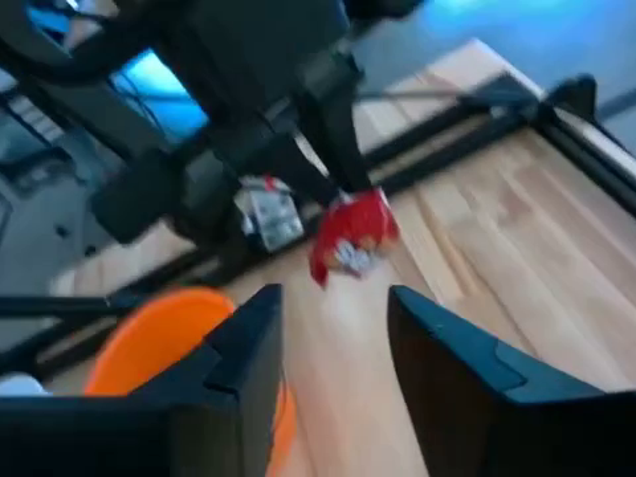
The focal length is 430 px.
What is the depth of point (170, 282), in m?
0.57
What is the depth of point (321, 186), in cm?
20.7
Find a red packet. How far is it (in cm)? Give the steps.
Position in the image: (358, 227)
Endpoints: (310, 255), (393, 220)
Apparent span = √((393 − 310)² + (255 − 220)²) = 90 px
Physical span ≈ 4.2 cm
Depth = focal length × physical span / apparent span = 430 × 4.2 / 90 = 20.1 cm
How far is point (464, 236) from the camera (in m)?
0.44
